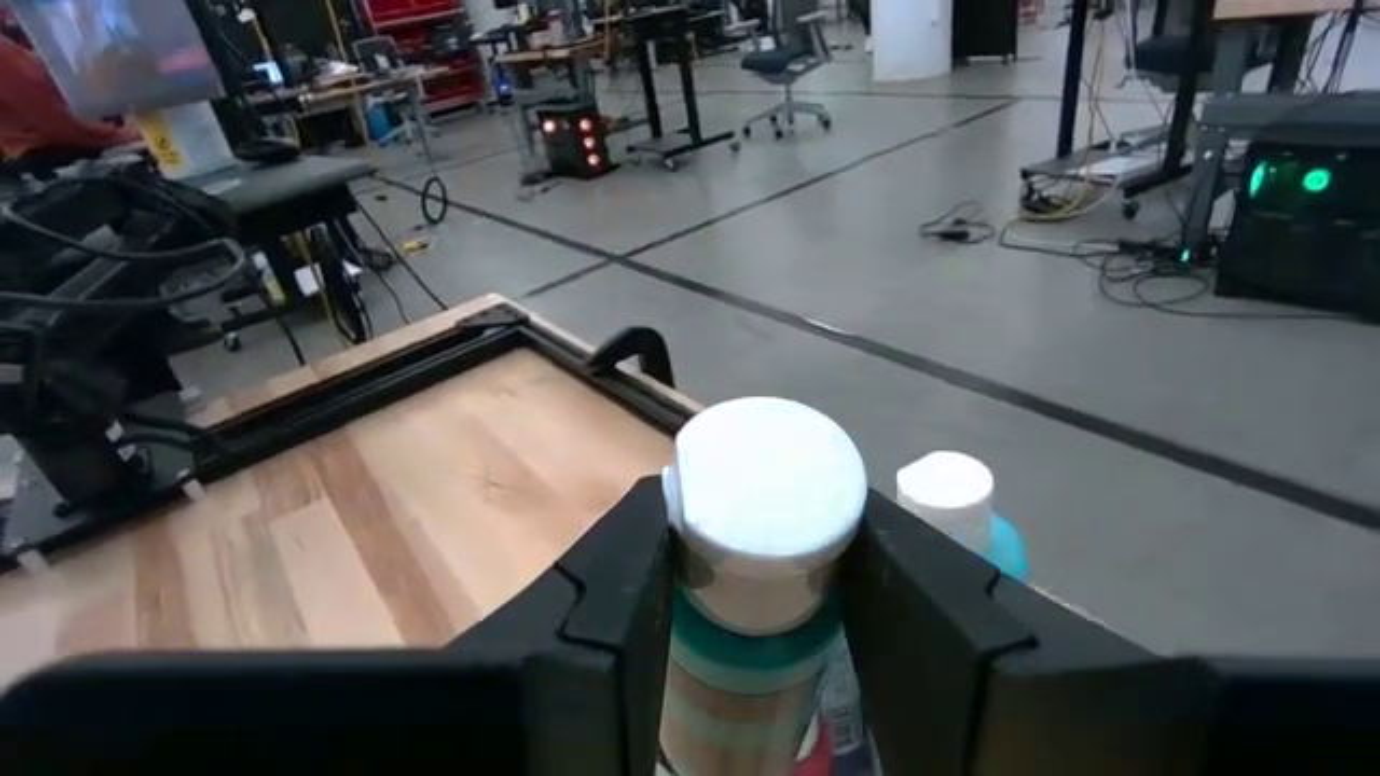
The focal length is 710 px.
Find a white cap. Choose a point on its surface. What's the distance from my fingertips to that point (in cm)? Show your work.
Where the fingertips would meet: pixel (759, 513), depth ~ 10.9 cm
White cap: pixel (945, 483), depth ~ 20.4 cm
Ahead = object depth - fingertip depth = 20.4 - 10.9 = 9.5 cm
Right of the fingertips ~ 6.3 cm
Down from the fingertips ~ 0.8 cm
Straight-line distance = sqrt(ahead**2 + right**2 + down**2) = sqrt(9.5**2 + 6.3**2 + 0.8**2) = 11.4 cm
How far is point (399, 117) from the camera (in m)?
6.765
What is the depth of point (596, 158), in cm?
502.2
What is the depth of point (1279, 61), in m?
2.558
